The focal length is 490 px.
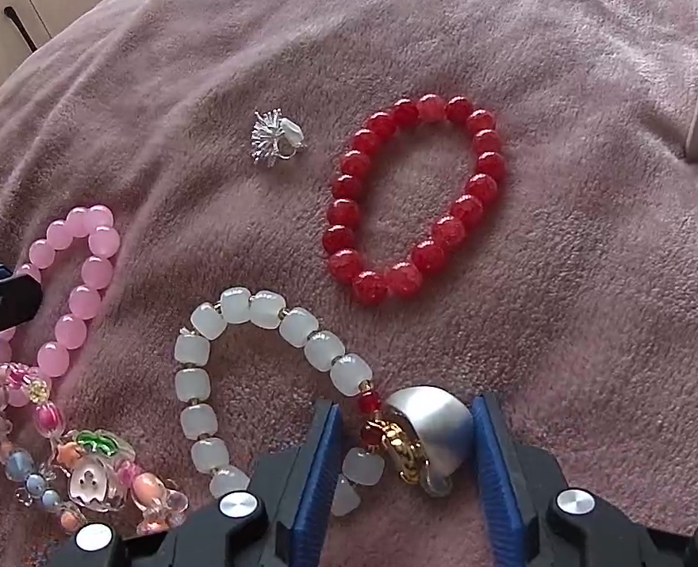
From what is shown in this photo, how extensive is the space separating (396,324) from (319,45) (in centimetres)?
12.6

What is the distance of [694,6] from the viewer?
6.45 inches

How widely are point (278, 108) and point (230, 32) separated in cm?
7.0

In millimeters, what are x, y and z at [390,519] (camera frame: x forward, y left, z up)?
(104, -9, -55)

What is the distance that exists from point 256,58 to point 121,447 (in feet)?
0.513

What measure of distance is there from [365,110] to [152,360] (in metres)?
0.111

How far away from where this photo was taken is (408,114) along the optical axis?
16.1cm

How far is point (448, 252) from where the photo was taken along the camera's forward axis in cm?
13.5

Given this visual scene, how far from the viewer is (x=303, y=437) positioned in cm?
11.9

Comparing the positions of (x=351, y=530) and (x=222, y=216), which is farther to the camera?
(x=222, y=216)

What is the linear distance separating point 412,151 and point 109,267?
0.112 meters

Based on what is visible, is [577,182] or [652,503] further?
[577,182]

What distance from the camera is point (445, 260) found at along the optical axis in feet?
0.441

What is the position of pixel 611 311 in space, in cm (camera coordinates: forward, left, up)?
(11.5, -6.9, -0.7)

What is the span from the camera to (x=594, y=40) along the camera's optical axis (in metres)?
0.164

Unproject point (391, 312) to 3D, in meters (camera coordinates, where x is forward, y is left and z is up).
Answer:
(0.132, -0.011, -0.008)

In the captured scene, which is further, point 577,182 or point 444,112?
point 444,112

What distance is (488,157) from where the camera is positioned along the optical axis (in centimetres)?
14.4

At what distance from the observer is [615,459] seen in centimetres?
9.7

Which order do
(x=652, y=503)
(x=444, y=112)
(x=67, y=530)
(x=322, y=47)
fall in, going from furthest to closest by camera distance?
1. (x=322, y=47)
2. (x=444, y=112)
3. (x=67, y=530)
4. (x=652, y=503)

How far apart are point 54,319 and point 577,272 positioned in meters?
0.176

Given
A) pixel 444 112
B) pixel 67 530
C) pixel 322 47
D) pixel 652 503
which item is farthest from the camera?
pixel 322 47

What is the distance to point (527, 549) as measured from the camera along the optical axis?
6.4 centimetres
